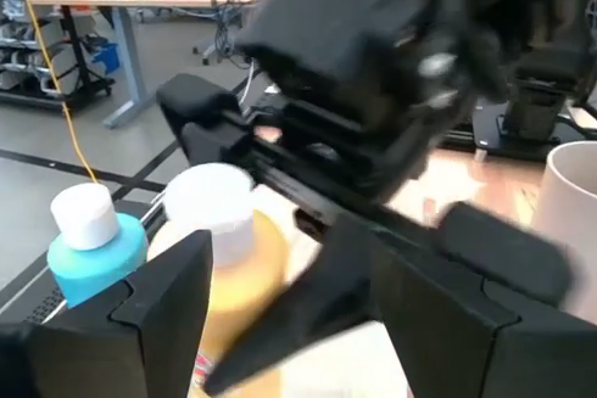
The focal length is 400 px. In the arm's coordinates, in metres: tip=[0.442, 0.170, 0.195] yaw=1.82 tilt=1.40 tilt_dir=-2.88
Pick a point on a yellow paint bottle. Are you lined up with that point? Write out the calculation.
Yellow paint bottle: at (208, 196)
Going straight down, the gripper lands at: (294, 330)
Error right in the image ≈ -0.024 m
Error up in the image ≈ 0.018 m
Image right, in the arm's axes = (cos(yaw), sin(yaw)) = (cos(1.82), sin(1.82)) = (-0.247, 0.969)
Image up, in the arm's axes = (-sin(yaw), cos(yaw)) = (-0.969, -0.247)
Move = error right × image right + error up × image up = -0.024 × (-0.247, 0.969) + 0.018 × (-0.969, -0.247) = (-0.012, -0.028) m
Goal = tip + move = (0.442, 0.170) + (-0.012, -0.028) = (0.430, 0.142) m
Distance to move = √((-0.012)² + (-0.028)²) = 0.030 m
Lined up (within 0.02 m)? 0.030 ≥ 0.02, so no
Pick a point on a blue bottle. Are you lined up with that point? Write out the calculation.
Blue bottle: at (98, 250)
Going straight down, the gripper lands at: (294, 330)
Error right in the image ≈ -0.092 m
Error up in the image ≈ 0.066 m
Image right, in the arm's axes = (cos(yaw), sin(yaw)) = (cos(1.82), sin(1.82)) = (-0.247, 0.969)
Image up, in the arm's axes = (-sin(yaw), cos(yaw)) = (-0.969, -0.247)
Move = error right × image right + error up × image up = -0.092 × (-0.247, 0.969) + 0.066 × (-0.969, -0.247) = (-0.041, -0.105) m
Goal = tip + move = (0.442, 0.170) + (-0.041, -0.105) = (0.401, 0.065) m
Distance to move = √((-0.041)² + (-0.105)²) = 0.113 m
Lined up (within 0.02 m)? 0.113 ≥ 0.02, so no
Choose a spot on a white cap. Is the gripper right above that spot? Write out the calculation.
White cap: at (81, 205)
Going straight down, the gripper lands at: (294, 330)
Error right in the image ≈ -0.096 m
Error up in the image ≈ 0.070 m
Image right, in the arm's axes = (cos(yaw), sin(yaw)) = (cos(1.82), sin(1.82)) = (-0.247, 0.969)
Image up, in the arm's axes = (-sin(yaw), cos(yaw)) = (-0.969, -0.247)
Move = error right × image right + error up × image up = -0.096 × (-0.247, 0.969) + 0.070 × (-0.969, -0.247) = (-0.044, -0.110) m
Goal = tip + move = (0.442, 0.170) + (-0.044, -0.110) = (0.398, 0.060) m
Distance to move = √((-0.044)² + (-0.110)²) = 0.118 m
Lined up (within 0.02 m)? 0.118 ≥ 0.02, so no
